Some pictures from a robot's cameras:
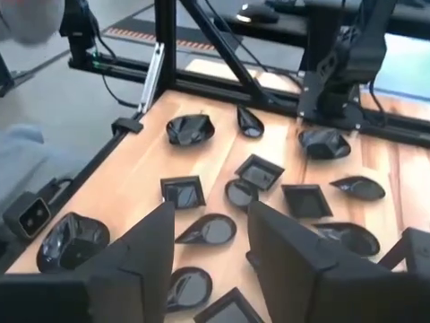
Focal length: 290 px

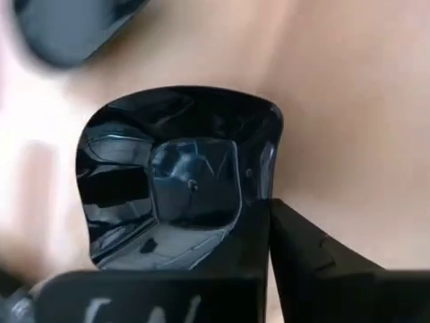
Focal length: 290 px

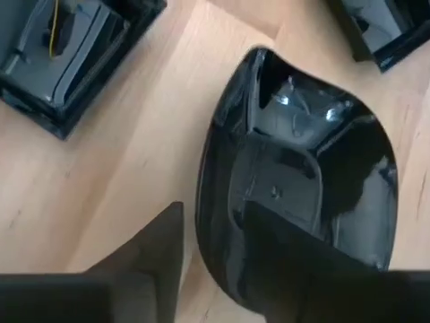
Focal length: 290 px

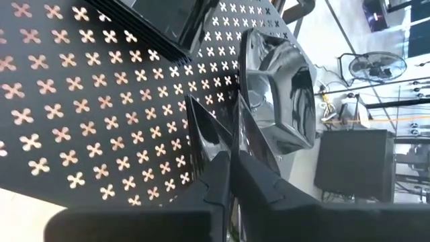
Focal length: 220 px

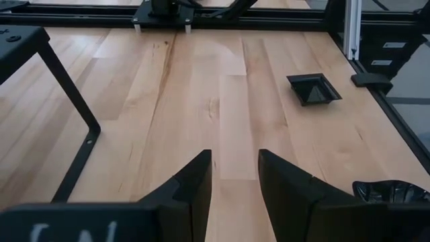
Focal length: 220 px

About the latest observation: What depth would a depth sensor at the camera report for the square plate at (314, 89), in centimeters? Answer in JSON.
{"value_cm": 32.7}
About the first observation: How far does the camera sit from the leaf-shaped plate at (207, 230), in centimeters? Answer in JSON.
{"value_cm": 39.8}
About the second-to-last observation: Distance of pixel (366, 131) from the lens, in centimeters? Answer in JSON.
{"value_cm": 195.2}
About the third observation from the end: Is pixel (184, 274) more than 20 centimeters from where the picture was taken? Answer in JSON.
{"value": false}
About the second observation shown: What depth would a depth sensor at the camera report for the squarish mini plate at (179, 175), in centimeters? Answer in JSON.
{"value_cm": 12.1}
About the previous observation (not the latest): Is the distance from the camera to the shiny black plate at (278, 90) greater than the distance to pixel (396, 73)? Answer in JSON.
{"value": false}
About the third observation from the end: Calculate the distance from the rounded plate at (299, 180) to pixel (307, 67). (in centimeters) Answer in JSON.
{"value_cm": 6.6}
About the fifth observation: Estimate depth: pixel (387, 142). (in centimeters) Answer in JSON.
{"value_cm": 28.0}
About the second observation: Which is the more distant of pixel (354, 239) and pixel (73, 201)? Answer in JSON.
{"value": "pixel (73, 201)"}
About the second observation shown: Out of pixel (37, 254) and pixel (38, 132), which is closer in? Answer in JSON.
{"value": "pixel (38, 132)"}
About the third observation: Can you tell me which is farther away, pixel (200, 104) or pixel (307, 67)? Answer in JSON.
{"value": "pixel (307, 67)"}
